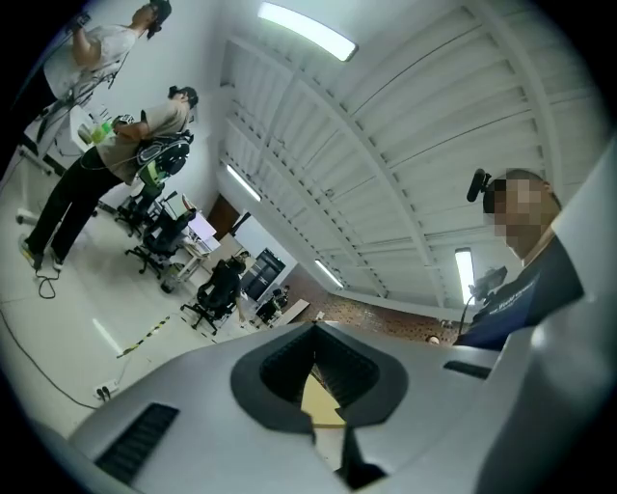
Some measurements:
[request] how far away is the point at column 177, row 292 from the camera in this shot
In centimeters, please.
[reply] 194.5 cm
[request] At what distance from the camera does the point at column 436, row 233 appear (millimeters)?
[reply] 1670 mm
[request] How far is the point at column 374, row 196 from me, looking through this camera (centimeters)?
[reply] 196.3 cm
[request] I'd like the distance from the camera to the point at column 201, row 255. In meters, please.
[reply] 2.321 m
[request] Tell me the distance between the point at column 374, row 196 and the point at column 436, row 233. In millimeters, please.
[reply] 1028 mm
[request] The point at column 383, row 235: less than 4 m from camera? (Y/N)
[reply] Y
